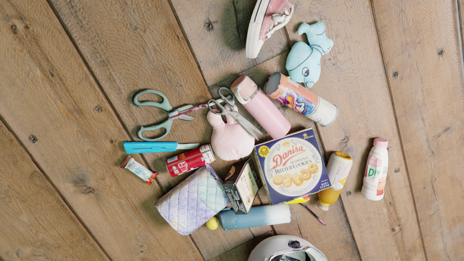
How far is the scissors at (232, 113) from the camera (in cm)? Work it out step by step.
Edges: (208, 101), (262, 134)
Actual size across the view ≈ 17.1 cm
Size in the image = √((262 - 208)² + (134 - 101)²) = 63 px
Focal length ≈ 330 px
Depth = focal length × actual size / size in the image = 330 × 17.1 / 63 = 89.6 cm
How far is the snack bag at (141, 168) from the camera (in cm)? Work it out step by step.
Edges: (124, 160), (154, 179)
Actual size across the view ≈ 9.8 cm
Size in the image = √((154 - 124)² + (179 - 160)²) = 36 px
Depth = focal length × actual size / size in the image = 330 × 9.8 / 36 = 89.8 cm
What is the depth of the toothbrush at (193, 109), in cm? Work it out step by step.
Edges: (168, 117), (231, 95)
Actual size across the view ≈ 17.7 cm
Size in the image = √((231 - 168)² + (117 - 95)²) = 67 px
Depth = focal length × actual size / size in the image = 330 × 17.7 / 67 = 87.2 cm
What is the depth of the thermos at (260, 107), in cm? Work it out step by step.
Edges: (235, 79), (285, 135)
Actual size across the view ≈ 20.1 cm
Size in the image = √((285 - 235)² + (135 - 79)²) = 75 px
Depth = focal length × actual size / size in the image = 330 × 20.1 / 75 = 88.4 cm
